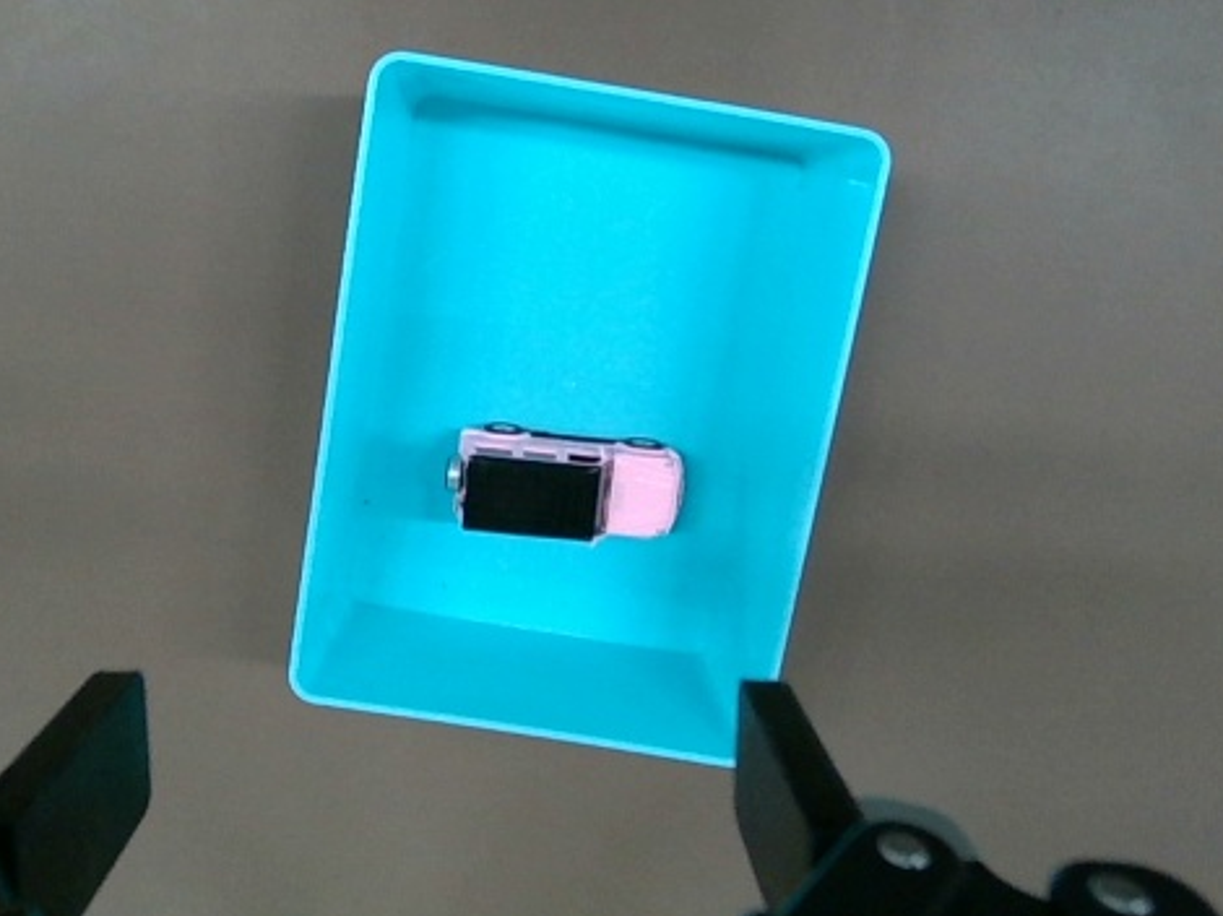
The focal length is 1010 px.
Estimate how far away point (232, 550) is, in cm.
59.6
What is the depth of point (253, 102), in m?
0.555
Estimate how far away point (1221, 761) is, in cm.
61.0
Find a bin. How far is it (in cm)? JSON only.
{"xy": [349, 389], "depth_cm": 51.6}
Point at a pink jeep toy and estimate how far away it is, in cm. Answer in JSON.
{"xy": [571, 487], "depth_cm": 53.2}
